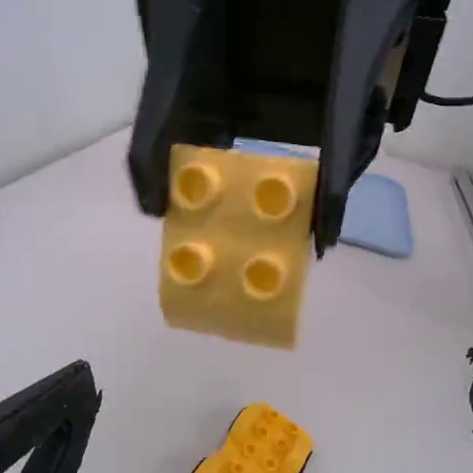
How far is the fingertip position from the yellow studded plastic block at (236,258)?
About 3.7 cm
